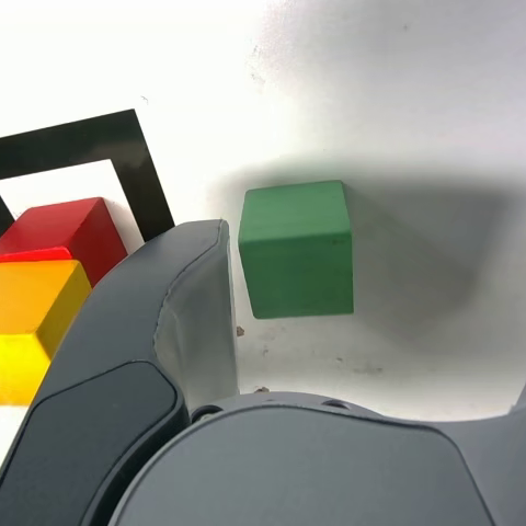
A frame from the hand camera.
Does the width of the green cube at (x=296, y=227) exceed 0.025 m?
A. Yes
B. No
A.

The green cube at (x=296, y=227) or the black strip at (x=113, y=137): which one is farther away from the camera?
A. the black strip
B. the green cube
A.

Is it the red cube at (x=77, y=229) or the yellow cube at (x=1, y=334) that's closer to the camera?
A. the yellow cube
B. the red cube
A.

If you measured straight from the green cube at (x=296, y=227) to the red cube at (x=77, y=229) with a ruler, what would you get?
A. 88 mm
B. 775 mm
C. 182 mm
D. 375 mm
A.

